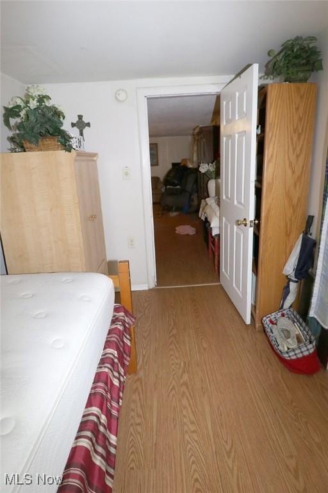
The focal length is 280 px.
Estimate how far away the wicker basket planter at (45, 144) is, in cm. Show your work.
Edges: (23, 145), (61, 144)
Real size ≈ 22.9 cm
Size in pixels = √((61 - 23)² + (145 - 144)²) = 38 px
Depth = focal length · real size / size in pixels = 280 · 22.9 / 38 = 168.7 cm
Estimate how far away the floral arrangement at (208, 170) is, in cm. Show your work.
Edges: (198, 168), (218, 168)
Real size ≈ 27.4 cm
Size in pixels = 218 - 198 = 20 px
Depth = focal length · real size / size in pixels = 280 · 27.4 / 20 = 383.6 cm
